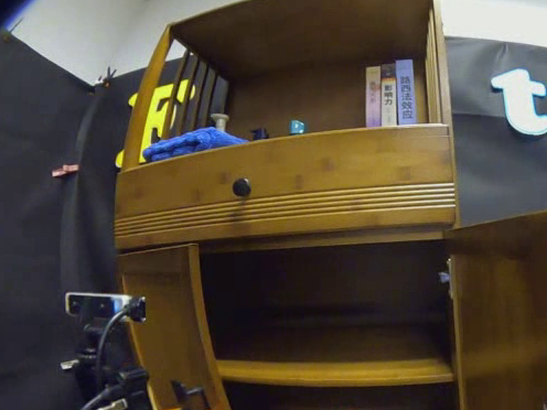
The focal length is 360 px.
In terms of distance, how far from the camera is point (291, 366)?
1.729 feet

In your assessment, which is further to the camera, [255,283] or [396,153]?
[255,283]

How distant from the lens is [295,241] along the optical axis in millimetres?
479

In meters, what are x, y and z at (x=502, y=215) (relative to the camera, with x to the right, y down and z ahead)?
(0.641, 0.021, 0.843)

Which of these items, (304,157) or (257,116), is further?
(257,116)

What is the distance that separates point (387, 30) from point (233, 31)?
36.6 centimetres

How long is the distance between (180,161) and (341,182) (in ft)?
0.897

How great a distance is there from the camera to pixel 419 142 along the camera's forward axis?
1.415ft

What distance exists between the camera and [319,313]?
0.841m

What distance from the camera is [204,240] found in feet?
1.703

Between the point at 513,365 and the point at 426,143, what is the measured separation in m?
0.337

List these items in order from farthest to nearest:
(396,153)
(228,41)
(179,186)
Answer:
(228,41) > (179,186) > (396,153)

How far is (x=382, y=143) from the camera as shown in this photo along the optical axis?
17.72 inches

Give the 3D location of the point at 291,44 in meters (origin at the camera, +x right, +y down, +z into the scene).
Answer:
(-0.002, -0.455, 0.830)

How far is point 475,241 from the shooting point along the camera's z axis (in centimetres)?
27.2

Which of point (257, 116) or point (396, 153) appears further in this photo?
point (257, 116)

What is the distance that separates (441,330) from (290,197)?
45.5cm

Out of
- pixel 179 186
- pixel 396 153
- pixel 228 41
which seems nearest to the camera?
pixel 396 153

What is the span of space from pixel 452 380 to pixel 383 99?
61.5cm

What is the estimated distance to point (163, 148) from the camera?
64.4 cm

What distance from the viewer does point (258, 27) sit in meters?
0.756

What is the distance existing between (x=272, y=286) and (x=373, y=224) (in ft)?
1.715

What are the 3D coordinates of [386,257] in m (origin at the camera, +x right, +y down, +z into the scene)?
(0.271, 0.144, 0.807)
